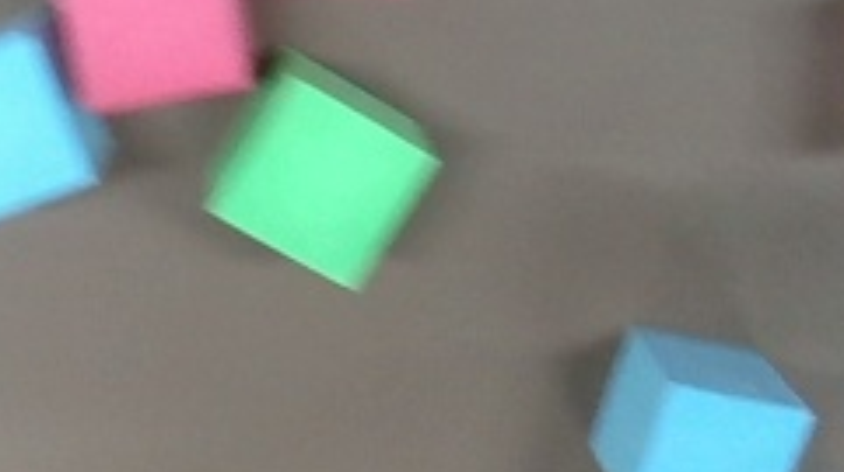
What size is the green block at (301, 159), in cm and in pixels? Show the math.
Actual span ≈ 7.2 cm
Edge pixels: (240, 123), (405, 222)
Span in the image = √((405 - 240)² + (222 - 123)²) = 192 px
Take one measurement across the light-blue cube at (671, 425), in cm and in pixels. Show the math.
Actual span ≈ 8.4 cm
Edge pixels: (602, 402), (798, 467)
Span in the image = √((798 - 602)² + (467 - 402)²) = 206 px
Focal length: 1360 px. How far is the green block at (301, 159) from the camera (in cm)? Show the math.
Depth = focal length · actual span / span in the image = 1360 · 7.2 / 192 = 51.0 cm
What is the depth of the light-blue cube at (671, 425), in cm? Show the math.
Depth = focal length · actual span / span in the image = 1360 · 8.4 / 206 = 55.5 cm
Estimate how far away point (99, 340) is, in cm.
58.9
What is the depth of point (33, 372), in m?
0.59
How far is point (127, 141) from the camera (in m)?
0.56
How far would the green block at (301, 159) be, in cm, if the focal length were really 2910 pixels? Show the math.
Depth = focal length · actual span / span in the image = 2910 · 7.2 / 192 = 109.1 cm
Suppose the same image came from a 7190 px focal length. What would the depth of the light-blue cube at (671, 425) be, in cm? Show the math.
Depth = focal length · actual span / span in the image = 7190 · 8.4 / 206 = 293.2 cm
